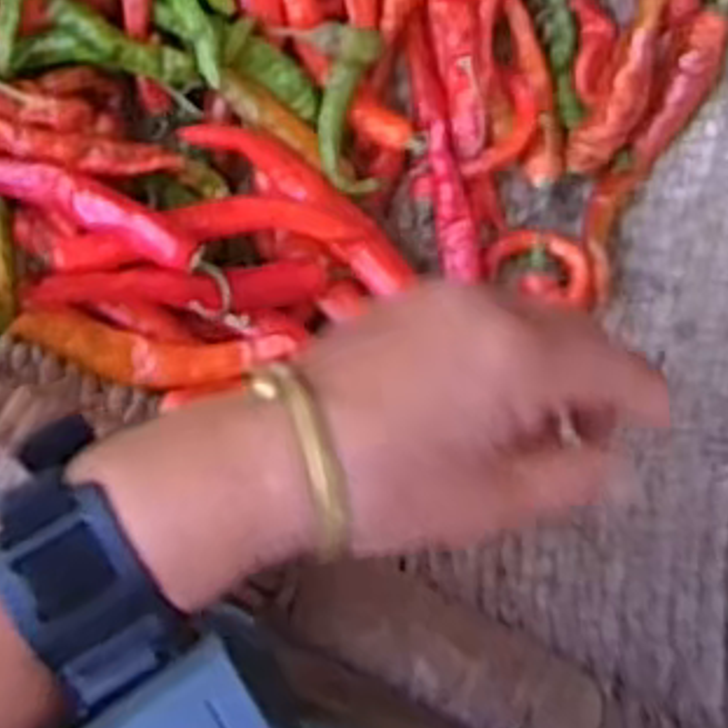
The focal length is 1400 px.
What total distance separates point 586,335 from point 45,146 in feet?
0.657

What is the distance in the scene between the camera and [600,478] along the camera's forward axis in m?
0.393

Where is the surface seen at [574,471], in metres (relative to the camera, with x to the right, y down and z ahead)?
(0.058, 0.030, 0.388)

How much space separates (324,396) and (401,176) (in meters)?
0.177

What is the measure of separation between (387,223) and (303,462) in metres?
0.189

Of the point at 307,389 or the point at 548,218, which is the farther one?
the point at 548,218

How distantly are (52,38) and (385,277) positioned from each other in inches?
5.60

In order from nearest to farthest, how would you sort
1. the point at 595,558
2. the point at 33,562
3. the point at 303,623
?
the point at 33,562 → the point at 303,623 → the point at 595,558

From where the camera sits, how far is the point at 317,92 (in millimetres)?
504

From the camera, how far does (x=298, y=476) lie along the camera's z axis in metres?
0.357

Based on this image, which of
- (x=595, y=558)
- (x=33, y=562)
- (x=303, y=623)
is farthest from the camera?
(x=595, y=558)

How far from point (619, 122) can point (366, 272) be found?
0.108 meters

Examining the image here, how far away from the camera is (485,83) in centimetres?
51.6

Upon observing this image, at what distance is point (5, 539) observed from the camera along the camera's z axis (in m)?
0.358

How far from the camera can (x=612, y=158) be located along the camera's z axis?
0.518 m

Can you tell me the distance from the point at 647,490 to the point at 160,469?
21.5 centimetres

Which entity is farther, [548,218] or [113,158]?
[548,218]

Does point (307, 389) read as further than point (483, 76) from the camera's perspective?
No

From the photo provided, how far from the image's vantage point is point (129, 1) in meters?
0.482

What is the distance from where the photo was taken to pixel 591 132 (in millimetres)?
517

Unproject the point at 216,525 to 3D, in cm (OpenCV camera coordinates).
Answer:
(-3.8, 4.1, 35.6)

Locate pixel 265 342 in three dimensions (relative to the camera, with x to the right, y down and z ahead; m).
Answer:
(-0.034, -0.007, 0.480)

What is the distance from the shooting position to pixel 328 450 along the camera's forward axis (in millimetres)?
358
